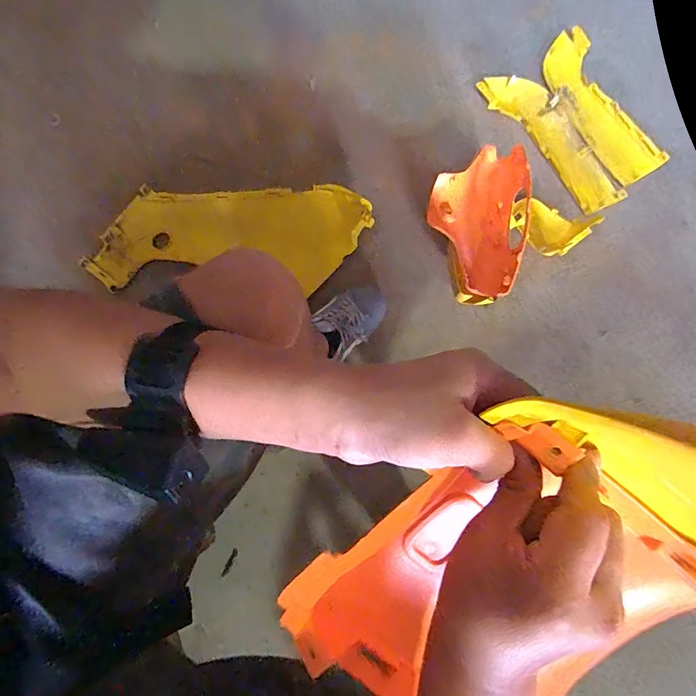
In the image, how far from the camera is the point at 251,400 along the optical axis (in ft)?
0.769

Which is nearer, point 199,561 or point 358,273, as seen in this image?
point 199,561

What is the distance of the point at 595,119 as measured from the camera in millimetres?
932

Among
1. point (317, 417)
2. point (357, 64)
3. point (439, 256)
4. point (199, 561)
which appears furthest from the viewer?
point (357, 64)

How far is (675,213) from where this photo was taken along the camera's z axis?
891 mm

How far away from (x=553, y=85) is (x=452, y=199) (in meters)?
0.475

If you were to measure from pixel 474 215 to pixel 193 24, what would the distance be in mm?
896

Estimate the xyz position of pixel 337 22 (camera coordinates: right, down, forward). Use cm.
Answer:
(-2.4, -77.5, 99.3)

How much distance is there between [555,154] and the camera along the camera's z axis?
92.7 cm

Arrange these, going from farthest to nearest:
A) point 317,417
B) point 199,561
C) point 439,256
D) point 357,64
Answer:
1. point 357,64
2. point 439,256
3. point 199,561
4. point 317,417

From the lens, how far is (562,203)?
35.67 inches

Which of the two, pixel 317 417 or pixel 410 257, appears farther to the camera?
pixel 410 257

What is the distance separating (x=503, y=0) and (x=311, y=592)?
1.409 meters

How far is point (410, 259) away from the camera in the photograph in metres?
0.882

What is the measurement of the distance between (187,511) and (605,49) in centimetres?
134.6

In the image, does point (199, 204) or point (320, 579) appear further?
point (199, 204)

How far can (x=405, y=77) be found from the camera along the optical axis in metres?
0.952

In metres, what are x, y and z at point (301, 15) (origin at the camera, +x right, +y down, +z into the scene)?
(-0.113, -0.812, 1.018)

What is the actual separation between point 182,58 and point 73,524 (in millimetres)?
1241

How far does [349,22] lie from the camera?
3.248ft

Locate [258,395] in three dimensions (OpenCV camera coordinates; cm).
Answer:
(-5.0, 2.7, 23.2)

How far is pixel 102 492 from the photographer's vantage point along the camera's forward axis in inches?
12.36

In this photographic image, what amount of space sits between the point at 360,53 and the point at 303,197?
38.9 centimetres
